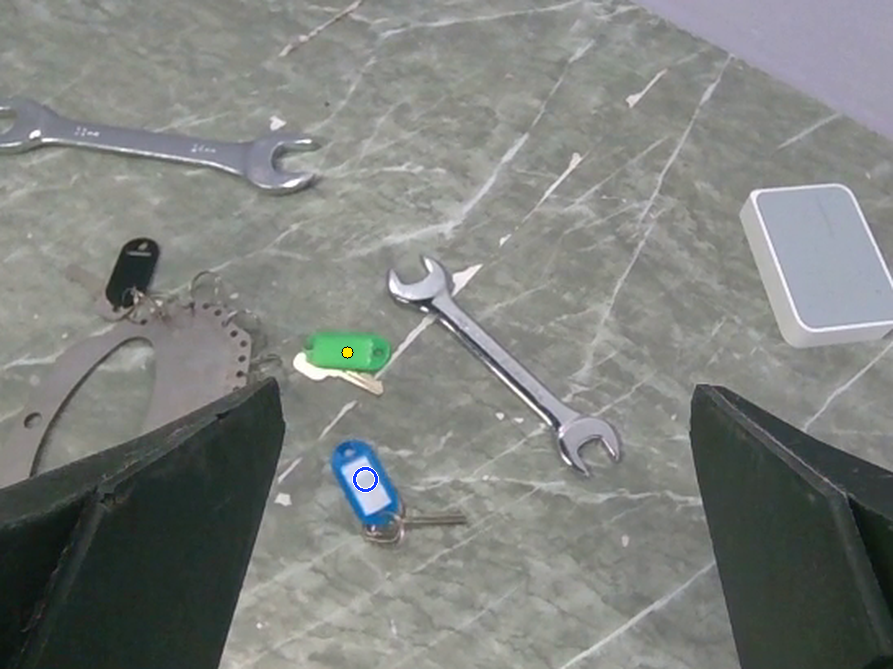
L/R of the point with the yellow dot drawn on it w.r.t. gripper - Left.
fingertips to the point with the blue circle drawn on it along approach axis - 9 centimeters.
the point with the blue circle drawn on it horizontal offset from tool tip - Left by 7 centimeters.
